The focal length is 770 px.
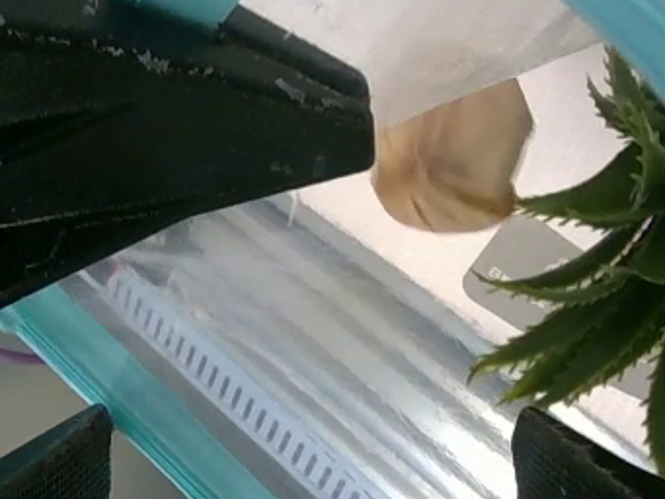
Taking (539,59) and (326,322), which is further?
(326,322)

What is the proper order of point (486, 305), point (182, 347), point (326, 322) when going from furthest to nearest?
1. point (182, 347)
2. point (326, 322)
3. point (486, 305)

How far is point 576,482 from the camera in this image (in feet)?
0.35

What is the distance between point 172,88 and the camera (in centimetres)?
9.9

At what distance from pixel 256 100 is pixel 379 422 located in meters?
0.33

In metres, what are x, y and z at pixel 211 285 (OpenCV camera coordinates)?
(-0.079, 0.022, 0.477)

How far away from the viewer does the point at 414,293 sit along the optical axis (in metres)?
0.39

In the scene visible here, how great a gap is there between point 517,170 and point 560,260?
4.5 cm

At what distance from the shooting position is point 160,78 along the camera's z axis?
9.7 cm

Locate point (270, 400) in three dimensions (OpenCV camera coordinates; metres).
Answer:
(-0.041, 0.094, 0.466)

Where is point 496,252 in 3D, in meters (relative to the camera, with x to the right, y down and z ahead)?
(0.076, 0.001, 0.359)

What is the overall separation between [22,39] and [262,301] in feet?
1.22

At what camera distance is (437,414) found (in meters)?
0.40

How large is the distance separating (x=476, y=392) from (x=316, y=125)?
0.29 meters

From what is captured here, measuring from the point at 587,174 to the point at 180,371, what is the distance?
0.30m

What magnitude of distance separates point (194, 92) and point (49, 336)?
0.06 metres

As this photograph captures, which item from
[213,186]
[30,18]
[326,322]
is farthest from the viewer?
[326,322]

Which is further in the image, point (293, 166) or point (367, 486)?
point (367, 486)

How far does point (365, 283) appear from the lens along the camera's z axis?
407 mm

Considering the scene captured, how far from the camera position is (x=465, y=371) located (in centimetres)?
38.2

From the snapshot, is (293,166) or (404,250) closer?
(293,166)

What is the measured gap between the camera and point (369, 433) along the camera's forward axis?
1.392 feet

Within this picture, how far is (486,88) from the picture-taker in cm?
34.3
